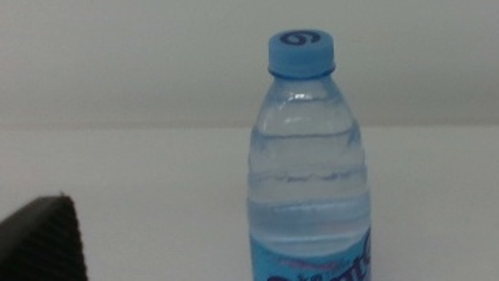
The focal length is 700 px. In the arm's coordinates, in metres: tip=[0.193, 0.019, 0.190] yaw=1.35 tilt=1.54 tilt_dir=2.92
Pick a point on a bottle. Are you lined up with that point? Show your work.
Bottle: at (309, 190)
Spot straight below the gripper: below the picture
Offset right in the picture ≈ -0.008 m
Offset up in the picture ≈ 0.190 m
Picture right, in the arm's axes = (cos(yaw), sin(yaw)) = (cos(1.35), sin(1.35)) = (0.219, 0.976)
Picture up, in the arm's axes = (-sin(yaw), cos(yaw)) = (-0.976, 0.219)
Move = offset right × picture right + offset up × picture up = -0.008 × (0.219, 0.976) + 0.190 × (-0.976, 0.219) = (-0.187, 0.034) m
New position = tip + move = (0.193, 0.019) + (-0.187, 0.034) = (0.006, 0.053) m
Distance to move = √((-0.187)² + 0.034²) = 0.190 m
Lined up (within 0.02 m)? 0.190 ≥ 0.02, so no
